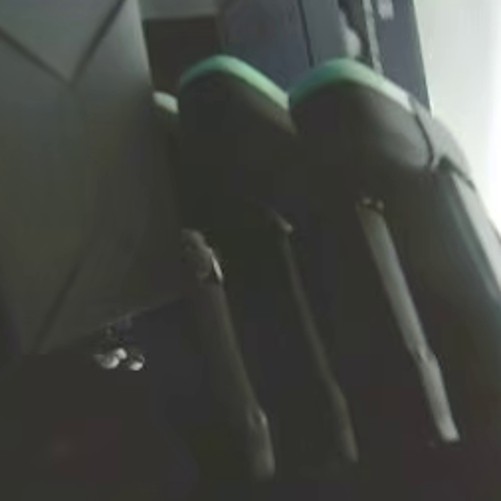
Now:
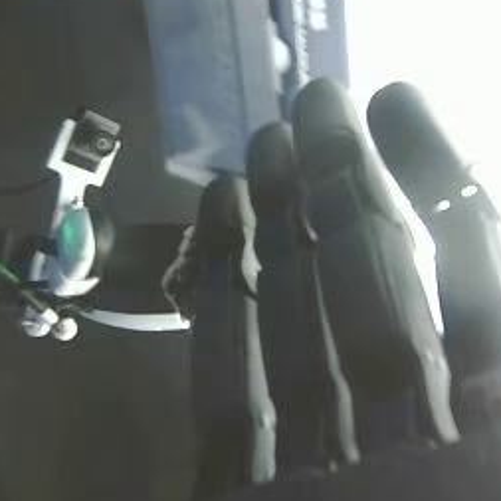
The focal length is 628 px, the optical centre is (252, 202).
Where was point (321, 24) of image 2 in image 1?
[389, 13]
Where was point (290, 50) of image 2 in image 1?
[361, 38]
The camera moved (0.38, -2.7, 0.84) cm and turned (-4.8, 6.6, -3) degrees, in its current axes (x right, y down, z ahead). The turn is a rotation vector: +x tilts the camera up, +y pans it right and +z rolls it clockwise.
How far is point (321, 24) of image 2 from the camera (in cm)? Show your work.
In image 1: (389, 13)
Lens distortion: small
With the camera's turn undone = (389, 13) rotated by (4.8, -6.6, 3) degrees = (329, -36)
Disparity in y = -36 - 24 = -60 px
Pixels from centre = -36 - 202 = -238 px
Depth = (focal length × move down - pixels from centre × move ahead) / disparity = (628 × (-2.7) - (-238) × 0.84) / (-60) = (-1695.6 - (-199.92)) / (-60) = -1495.68 / (-60) = 24.9 cm
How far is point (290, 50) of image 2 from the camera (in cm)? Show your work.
In image 1: (361, 38)
Lens distortion: small
With the camera's turn undone = (361, 38) rotated by (4.8, -6.6, 3) degrees = (299, -13)
Disparity in y = -13 - 50 = -63 px
Pixels from centre = -13 - 202 = -215 px
Depth = (focal length × move down - pixels from centre × move ahead) / disparity = (628 × (-2.7) - (-215) × 0.84) / (-63) = (-1695.6 - (-180.6)) / (-63) = -1515 / (-63) = 24.0 cm
